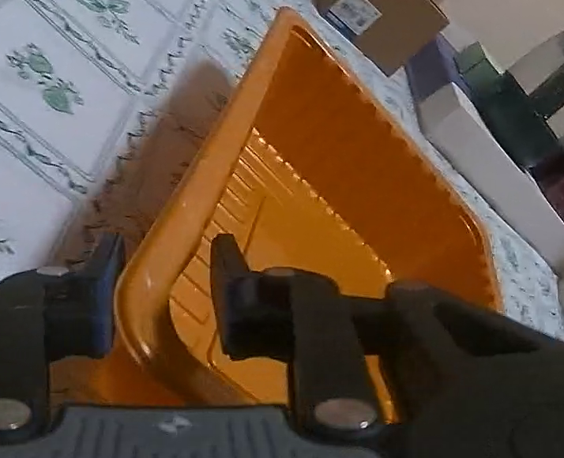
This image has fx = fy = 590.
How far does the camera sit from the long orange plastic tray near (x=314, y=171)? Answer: Depth: 358 millimetres.
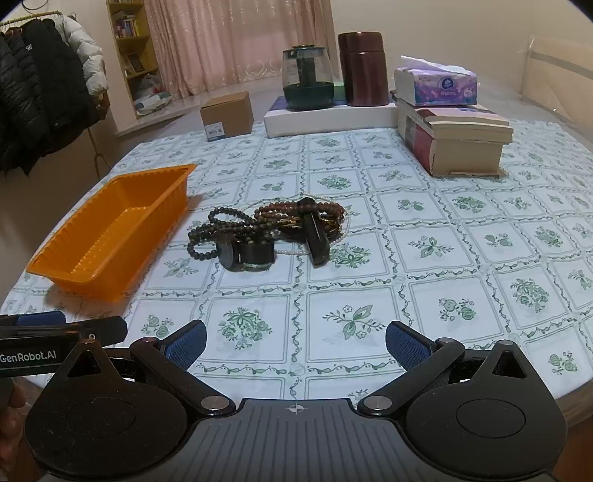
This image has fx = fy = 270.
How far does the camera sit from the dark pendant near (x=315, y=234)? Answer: Depth: 294 millimetres.
